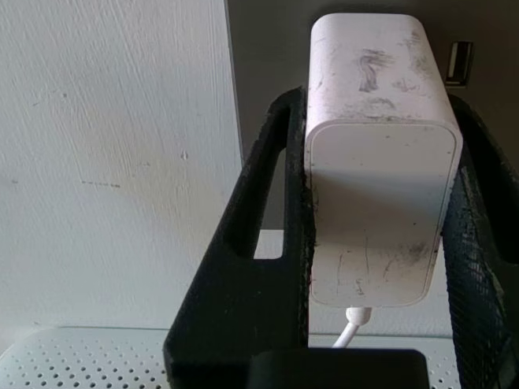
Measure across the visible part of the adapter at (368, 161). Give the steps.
Physical size ≈ 2.9 cm
Opposite edges: (304, 161), (459, 161)
Apparent size = 459 − 304 = 155 px
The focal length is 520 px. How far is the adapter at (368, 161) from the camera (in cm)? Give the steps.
Depth = focal length × physical size ÷ apparent size = 520 × 2.9 ÷ 155 = 9.7 cm
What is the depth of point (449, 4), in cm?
13.0
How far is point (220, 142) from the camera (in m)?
0.16
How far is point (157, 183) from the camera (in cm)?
17.4
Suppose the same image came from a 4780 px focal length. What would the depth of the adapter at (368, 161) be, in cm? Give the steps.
Depth = focal length × physical size ÷ apparent size = 4780 × 2.9 ÷ 155 = 89.4 cm
